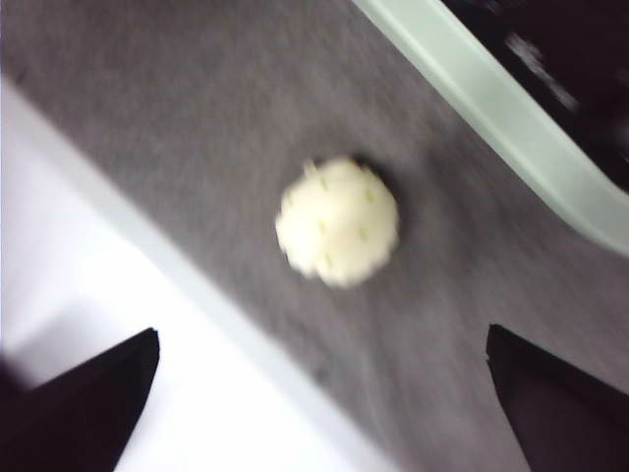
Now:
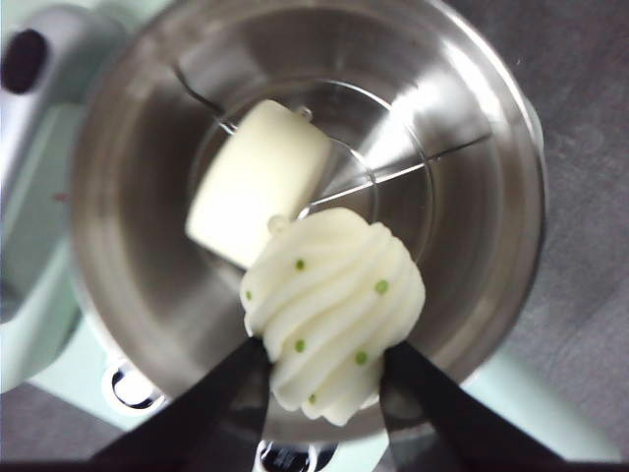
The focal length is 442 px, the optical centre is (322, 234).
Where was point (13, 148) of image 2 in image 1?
out of view
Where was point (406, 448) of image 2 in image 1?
on the gripper
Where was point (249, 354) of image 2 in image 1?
on the gripper
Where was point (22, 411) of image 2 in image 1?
[167, 49]
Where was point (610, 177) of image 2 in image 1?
out of view
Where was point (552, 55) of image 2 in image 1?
out of view
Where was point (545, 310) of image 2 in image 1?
out of view
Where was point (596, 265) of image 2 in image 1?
out of view
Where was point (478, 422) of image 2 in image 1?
on the gripper
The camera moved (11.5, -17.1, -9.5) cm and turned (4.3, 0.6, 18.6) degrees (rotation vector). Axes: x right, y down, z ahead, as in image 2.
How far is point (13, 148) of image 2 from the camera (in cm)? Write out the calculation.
In image 1: out of view, so can't triangulate
Depth by eye ≈ 16.5 cm
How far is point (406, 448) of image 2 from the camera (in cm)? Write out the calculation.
In image 1: it moves with the camera, so can't triangulate
Depth by eye ≈ 9.3 cm
